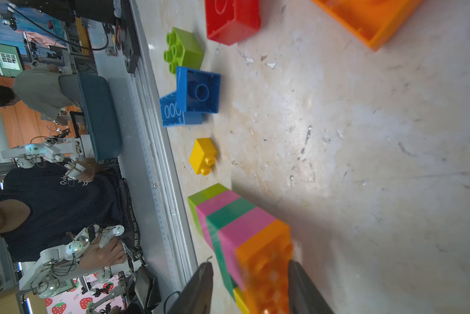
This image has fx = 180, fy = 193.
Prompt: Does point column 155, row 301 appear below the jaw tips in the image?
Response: Yes.

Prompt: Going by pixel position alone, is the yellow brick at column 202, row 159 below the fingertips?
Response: No.

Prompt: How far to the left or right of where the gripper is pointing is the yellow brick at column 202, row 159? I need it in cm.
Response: Roughly 5.0 cm left.

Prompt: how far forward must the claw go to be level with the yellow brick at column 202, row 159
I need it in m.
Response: Estimated 0.099 m.

